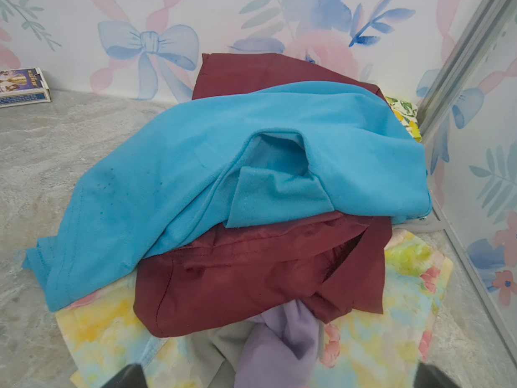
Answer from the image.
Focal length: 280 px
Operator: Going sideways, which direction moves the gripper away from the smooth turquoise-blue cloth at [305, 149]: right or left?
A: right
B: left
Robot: B
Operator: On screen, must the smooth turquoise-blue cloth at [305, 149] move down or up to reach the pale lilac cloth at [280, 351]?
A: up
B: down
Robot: B
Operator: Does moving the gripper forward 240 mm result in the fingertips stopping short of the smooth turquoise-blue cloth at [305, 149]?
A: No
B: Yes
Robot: A
